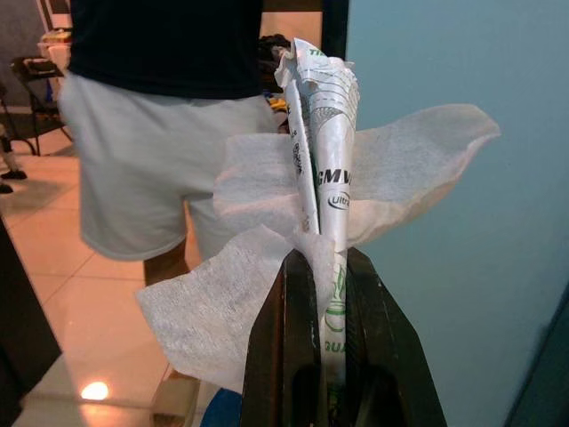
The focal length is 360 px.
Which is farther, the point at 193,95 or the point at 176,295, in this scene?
the point at 193,95

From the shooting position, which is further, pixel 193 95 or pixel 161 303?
pixel 193 95

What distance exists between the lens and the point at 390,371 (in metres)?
0.07

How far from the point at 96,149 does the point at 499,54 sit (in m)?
0.60

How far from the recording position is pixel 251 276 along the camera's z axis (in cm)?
11.7

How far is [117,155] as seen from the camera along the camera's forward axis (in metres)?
0.59

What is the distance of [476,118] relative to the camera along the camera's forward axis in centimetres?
11.7

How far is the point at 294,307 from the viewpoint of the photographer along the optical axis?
7.3 centimetres

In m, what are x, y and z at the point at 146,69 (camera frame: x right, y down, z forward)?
(-0.206, -0.204, 0.534)

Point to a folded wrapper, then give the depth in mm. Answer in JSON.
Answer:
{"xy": [324, 178], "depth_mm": 98}

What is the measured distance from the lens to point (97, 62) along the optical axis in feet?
1.77

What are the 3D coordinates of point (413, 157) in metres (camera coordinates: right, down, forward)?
(0.043, -0.017, 0.122)

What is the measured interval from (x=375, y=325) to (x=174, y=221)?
2.156ft

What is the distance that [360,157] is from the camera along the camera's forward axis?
0.13m

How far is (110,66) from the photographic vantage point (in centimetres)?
53.7

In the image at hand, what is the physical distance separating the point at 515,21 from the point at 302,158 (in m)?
0.49
